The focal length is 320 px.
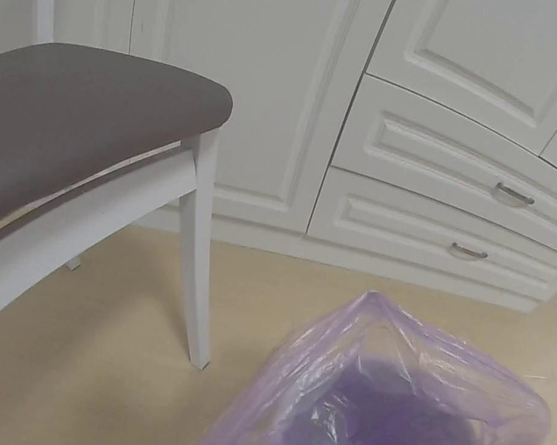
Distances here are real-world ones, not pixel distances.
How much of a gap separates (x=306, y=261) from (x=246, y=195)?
223mm

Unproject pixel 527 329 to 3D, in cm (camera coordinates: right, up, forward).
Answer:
(76.5, -29.5, 73.8)

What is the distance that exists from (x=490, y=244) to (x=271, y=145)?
0.56 meters

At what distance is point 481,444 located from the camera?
220 mm

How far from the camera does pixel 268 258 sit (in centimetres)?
77.1

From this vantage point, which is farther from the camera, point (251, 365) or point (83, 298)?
point (83, 298)

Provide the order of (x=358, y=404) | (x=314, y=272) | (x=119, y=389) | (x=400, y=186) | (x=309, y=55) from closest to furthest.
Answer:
(x=358, y=404) → (x=119, y=389) → (x=309, y=55) → (x=400, y=186) → (x=314, y=272)

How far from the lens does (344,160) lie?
62.0 centimetres

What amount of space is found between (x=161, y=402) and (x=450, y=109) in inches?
27.95

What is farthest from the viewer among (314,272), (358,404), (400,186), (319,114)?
(314,272)

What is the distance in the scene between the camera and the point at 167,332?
563mm

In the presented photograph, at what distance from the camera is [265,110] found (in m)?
0.59

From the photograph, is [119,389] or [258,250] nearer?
[119,389]

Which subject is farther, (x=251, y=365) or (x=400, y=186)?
(x=400, y=186)

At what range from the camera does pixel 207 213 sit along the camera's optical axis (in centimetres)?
34.7

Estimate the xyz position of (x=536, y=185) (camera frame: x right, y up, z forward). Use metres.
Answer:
(0.545, 0.118, 0.558)

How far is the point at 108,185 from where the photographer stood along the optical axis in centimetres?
22.4

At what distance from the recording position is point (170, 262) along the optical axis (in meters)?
0.71

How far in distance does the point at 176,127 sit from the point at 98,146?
0.06m

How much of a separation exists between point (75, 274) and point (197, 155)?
0.52 metres

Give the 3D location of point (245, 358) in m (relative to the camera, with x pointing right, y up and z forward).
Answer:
(-0.067, -0.240, 0.544)

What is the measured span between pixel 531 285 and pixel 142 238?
106.1 centimetres

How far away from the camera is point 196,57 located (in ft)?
1.80
